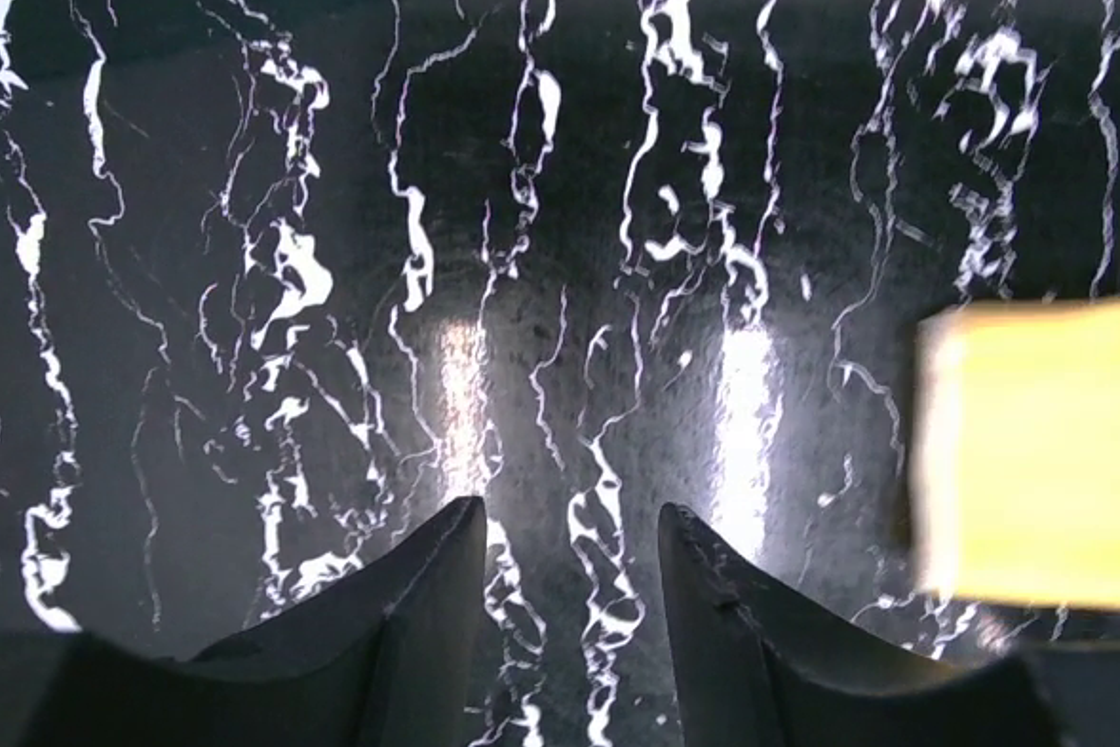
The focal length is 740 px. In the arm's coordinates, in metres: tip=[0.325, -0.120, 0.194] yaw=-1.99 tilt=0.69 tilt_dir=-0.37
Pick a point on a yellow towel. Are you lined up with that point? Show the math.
Yellow towel: at (1054, 457)
Going straight down, the gripper lands at: (592, 397)
Error right in the picture ≈ 0.202 m
Error up in the picture ≈ -0.022 m
Picture right, in the arm's axes = (cos(yaw), sin(yaw)) = (cos(-1.99), sin(-1.99)) = (-0.407, -0.913)
Picture up, in the arm's axes = (-sin(yaw), cos(yaw)) = (0.913, -0.407)
Move = error right × picture right + error up × picture up = 0.202 × (-0.407, -0.913) + (-0.022) × (0.913, -0.407) = (-0.102, -0.175) m
New position = tip + move = (0.325, -0.120) + (-0.102, -0.175) = (0.223, -0.295) m
Distance to move = √((-0.102)² + (-0.175)²) = 0.203 m
Lined up (within 0.02 m)? 0.203 ≥ 0.02, so no
